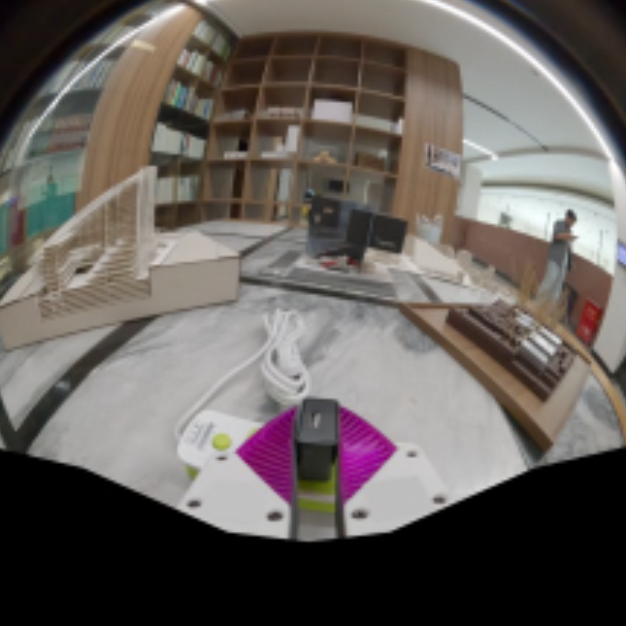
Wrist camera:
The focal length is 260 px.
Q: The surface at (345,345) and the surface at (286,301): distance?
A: 171 mm.
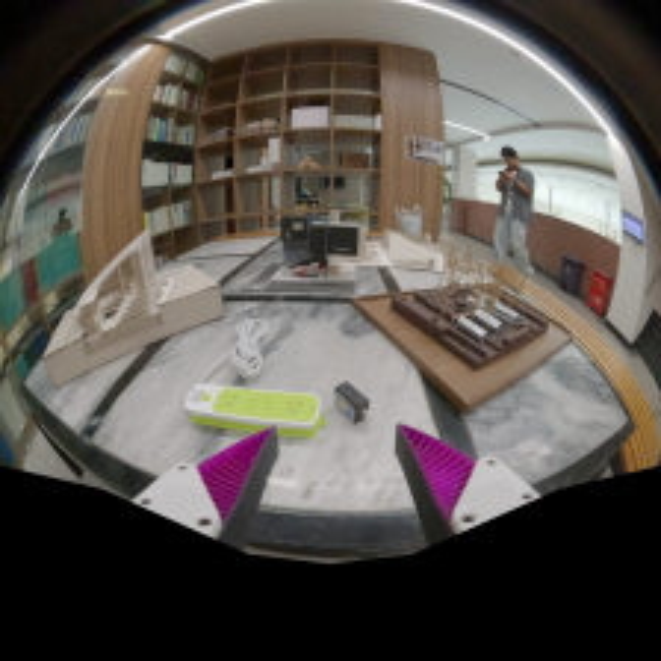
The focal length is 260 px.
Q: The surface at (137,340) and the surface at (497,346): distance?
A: 802 mm.
